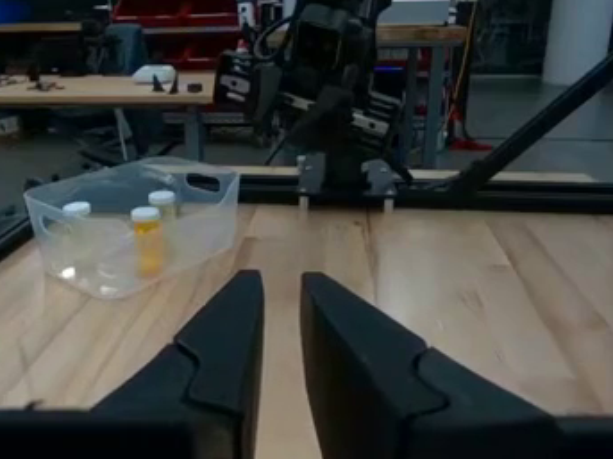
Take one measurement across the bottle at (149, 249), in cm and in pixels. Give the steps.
Actual span: about 6.6 cm
Edges: (144, 208), (153, 275)
Span in the image = sqrt((153 - 144)^2 + (275 - 208)^2) = 68 px
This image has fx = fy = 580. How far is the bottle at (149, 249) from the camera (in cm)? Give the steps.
Distance = focal length * actual span / span in the image = 580 * 6.6 / 68 = 56.3 cm
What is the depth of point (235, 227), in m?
0.63
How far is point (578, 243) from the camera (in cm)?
61.8
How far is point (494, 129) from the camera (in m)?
3.77
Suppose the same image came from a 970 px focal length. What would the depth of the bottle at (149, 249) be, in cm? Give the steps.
Distance = focal length * actual span / span in the image = 970 * 6.6 / 68 = 94.1 cm
